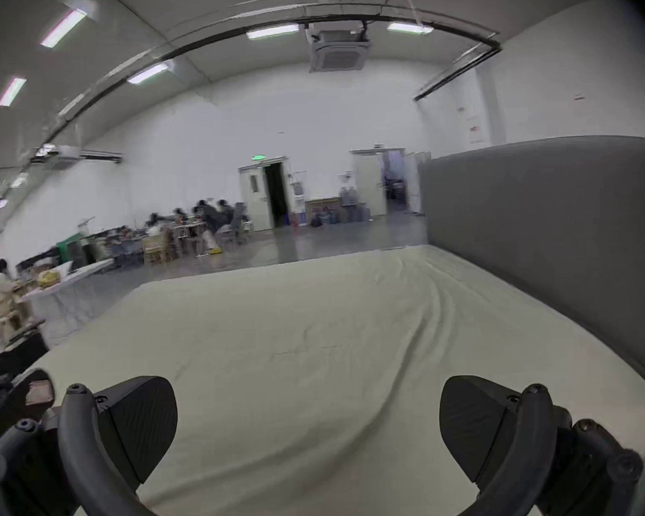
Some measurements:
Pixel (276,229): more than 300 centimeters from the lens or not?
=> Yes.
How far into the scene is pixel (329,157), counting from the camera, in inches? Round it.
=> 272
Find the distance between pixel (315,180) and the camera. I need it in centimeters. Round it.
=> 706
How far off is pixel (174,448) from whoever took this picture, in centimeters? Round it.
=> 27
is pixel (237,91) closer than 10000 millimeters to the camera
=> Yes.
